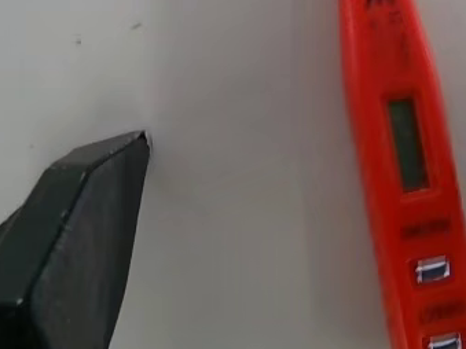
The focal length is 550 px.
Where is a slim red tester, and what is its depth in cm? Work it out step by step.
Pixel: (402, 122)
Edges: (346, 96), (436, 80)
Apparent size = sqrt((436 - 346)**2 + (96 - 80)**2) = 91 px
True size ~ 1.6 cm
Depth = focal length * true size / apparent size = 550 * 1.6 / 91 = 9.7 cm
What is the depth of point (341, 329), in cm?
10.9
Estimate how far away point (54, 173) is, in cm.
7.5
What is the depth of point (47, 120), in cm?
10.4
